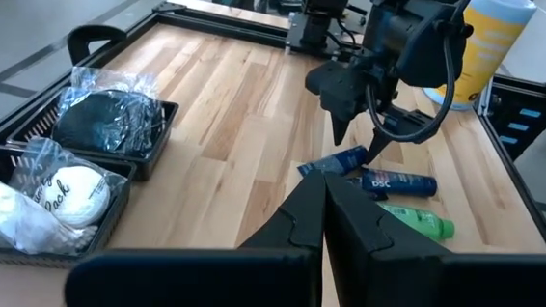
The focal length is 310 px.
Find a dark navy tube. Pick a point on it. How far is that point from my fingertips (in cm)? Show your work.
Where the fingertips would meet: at (321, 190), depth ≈ 11.0 cm
Dark navy tube: at (381, 181), depth ≈ 43.6 cm
Ahead = object depth - fingertip depth = 43.6 - 11.0 = 32.6 cm
Right of the fingertips ≈ 11.5 cm
Down from the fingertips ≈ 4.5 cm
Total distance = √(ahead² + right² + down²) = √(32.6² + 11.5² + 4.5²) = 34.9 cm
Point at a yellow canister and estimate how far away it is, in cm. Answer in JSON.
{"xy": [499, 12], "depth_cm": 53.3}
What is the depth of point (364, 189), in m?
0.43
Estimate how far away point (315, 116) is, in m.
0.56
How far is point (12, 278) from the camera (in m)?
0.29
